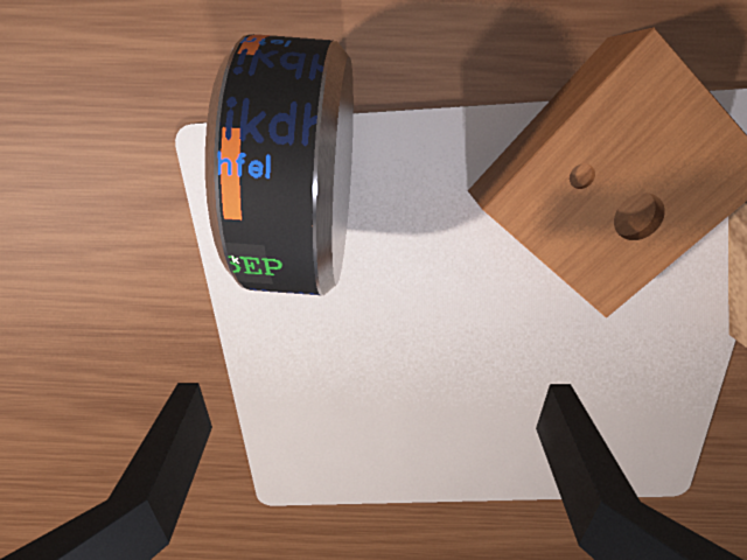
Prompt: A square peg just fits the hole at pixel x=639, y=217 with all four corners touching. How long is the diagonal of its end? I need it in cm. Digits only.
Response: 1.9

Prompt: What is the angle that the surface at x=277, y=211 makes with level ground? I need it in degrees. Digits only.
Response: 3

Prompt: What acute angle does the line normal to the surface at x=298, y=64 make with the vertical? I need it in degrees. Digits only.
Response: 53

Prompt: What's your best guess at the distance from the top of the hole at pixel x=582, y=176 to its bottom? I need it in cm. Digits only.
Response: 0.3

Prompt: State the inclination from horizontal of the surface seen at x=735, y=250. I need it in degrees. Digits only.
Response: 90

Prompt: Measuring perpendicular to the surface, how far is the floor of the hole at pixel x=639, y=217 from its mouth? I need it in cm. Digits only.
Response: 0.6

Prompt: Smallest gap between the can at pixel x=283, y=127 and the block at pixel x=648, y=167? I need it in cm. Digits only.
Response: 5.3

